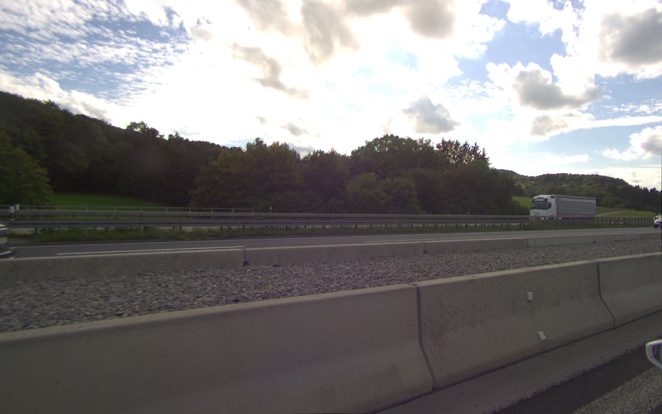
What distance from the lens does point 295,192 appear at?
41326 millimetres

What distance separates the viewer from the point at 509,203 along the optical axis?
2488 inches

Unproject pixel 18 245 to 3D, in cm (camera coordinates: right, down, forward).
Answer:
(-483, 53, 521)

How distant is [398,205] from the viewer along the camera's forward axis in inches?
1959

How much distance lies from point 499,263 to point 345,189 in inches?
1575

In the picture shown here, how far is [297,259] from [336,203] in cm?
3786

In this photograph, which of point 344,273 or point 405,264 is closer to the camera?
point 344,273

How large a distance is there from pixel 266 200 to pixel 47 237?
33.6 metres

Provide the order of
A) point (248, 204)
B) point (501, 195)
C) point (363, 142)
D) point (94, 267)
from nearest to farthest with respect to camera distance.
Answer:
point (94, 267) < point (248, 204) < point (501, 195) < point (363, 142)

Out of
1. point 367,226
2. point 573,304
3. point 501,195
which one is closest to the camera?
point 573,304

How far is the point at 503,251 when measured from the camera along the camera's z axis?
7016 mm

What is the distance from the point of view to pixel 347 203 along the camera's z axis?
4396 centimetres

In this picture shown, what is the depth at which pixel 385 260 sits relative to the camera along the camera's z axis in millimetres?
5433

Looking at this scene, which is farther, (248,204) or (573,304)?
(248,204)

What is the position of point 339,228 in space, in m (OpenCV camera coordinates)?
(0.40, 1.21, 22.34)

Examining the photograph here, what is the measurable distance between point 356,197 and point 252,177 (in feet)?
44.9

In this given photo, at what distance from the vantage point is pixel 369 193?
1815 inches

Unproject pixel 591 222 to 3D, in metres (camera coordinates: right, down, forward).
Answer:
(31.76, 1.49, 41.73)

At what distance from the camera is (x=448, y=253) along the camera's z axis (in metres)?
6.39

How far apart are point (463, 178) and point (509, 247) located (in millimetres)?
54372

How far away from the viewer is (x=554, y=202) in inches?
1966

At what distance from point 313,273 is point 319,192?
38.8m

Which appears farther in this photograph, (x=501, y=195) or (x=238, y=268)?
(x=501, y=195)
